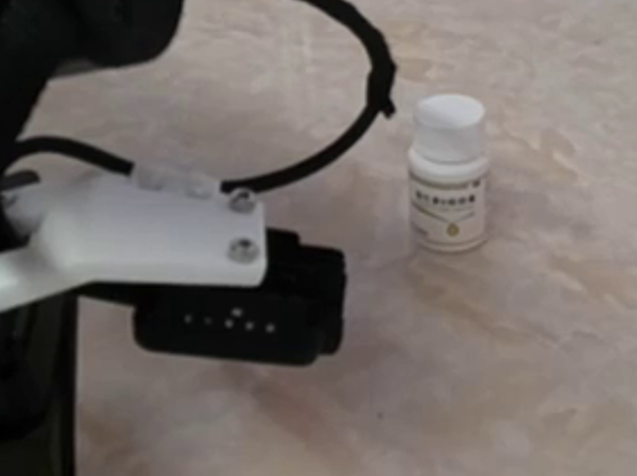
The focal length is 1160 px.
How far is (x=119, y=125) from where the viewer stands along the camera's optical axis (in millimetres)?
587

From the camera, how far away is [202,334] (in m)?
0.286

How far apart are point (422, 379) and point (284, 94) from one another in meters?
0.236

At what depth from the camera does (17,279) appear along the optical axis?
26.7 cm

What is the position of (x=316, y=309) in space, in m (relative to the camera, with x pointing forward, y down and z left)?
(0.285, 0.018, 0.001)

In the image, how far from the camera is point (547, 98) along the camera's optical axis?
0.584m

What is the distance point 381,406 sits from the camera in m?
0.401

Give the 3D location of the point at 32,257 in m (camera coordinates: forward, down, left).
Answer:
(0.269, 0.004, 0.067)

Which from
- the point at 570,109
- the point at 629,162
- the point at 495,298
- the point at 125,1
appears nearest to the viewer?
the point at 125,1

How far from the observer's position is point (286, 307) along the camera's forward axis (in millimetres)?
283

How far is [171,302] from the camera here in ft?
0.929

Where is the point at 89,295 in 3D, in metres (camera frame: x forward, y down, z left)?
(0.290, 0.015, 0.058)

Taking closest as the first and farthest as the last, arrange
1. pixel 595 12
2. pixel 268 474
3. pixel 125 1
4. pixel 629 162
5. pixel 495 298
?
pixel 125 1
pixel 268 474
pixel 495 298
pixel 629 162
pixel 595 12

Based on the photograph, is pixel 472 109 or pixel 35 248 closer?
pixel 35 248

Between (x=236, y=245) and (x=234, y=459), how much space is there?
125 mm

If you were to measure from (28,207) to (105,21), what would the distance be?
0.086 m

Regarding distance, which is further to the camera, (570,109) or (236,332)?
(570,109)

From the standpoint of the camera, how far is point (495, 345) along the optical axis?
0.425 meters

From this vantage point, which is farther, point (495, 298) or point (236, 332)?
point (495, 298)

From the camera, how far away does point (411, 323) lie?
1.441ft

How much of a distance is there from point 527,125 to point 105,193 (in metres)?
0.326

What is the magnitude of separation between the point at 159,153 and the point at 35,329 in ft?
0.907

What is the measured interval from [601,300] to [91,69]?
275 millimetres
